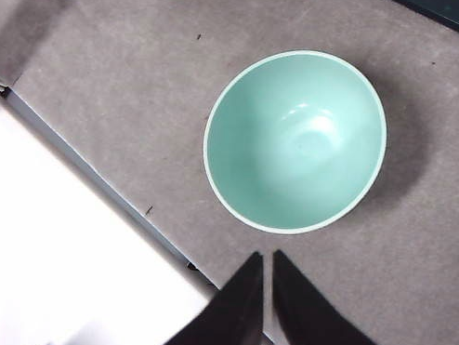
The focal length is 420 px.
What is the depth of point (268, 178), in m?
0.32
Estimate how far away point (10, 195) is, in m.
0.41
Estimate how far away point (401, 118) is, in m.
0.30
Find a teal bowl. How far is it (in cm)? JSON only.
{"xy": [294, 146], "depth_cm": 32.4}
